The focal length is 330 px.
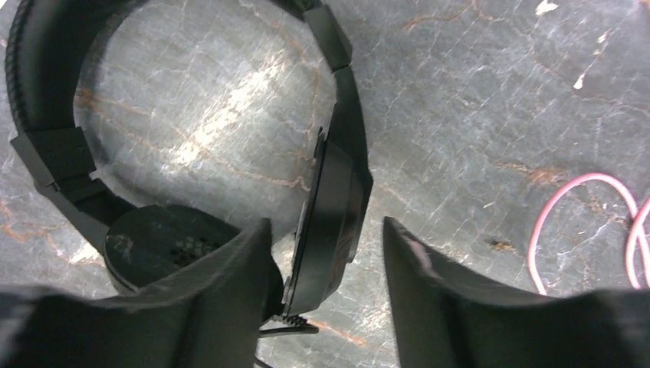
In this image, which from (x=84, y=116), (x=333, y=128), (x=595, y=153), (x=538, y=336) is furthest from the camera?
(x=595, y=153)

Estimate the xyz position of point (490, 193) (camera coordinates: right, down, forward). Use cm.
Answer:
(10.0, 0.5, 20.7)

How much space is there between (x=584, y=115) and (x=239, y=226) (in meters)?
0.218

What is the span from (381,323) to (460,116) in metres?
0.151

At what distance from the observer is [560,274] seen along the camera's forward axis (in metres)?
0.230

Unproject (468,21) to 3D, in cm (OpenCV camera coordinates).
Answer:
(7.3, -8.7, 17.4)

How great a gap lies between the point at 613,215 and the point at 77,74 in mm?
327

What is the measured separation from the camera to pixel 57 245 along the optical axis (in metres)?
0.205

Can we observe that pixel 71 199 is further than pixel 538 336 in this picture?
Yes

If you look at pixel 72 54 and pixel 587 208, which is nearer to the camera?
pixel 72 54

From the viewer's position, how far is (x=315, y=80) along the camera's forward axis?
18.1 centimetres

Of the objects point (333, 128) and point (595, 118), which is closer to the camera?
point (333, 128)

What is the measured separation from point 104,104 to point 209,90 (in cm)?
5.8

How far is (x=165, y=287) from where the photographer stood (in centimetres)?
7.7

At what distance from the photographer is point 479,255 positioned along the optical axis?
0.727 feet

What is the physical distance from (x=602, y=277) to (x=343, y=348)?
0.630 feet

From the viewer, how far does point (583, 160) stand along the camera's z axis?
0.667ft

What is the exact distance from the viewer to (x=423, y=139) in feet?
0.637

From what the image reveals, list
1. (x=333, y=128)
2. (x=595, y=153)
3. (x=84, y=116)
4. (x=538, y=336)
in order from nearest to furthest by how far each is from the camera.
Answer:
(x=538, y=336) < (x=333, y=128) < (x=84, y=116) < (x=595, y=153)

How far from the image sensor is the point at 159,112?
0.182 m

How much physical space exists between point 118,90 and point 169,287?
0.147 metres

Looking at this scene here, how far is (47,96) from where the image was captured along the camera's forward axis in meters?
0.153

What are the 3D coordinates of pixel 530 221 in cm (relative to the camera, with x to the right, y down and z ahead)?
(13.1, 2.4, 21.5)
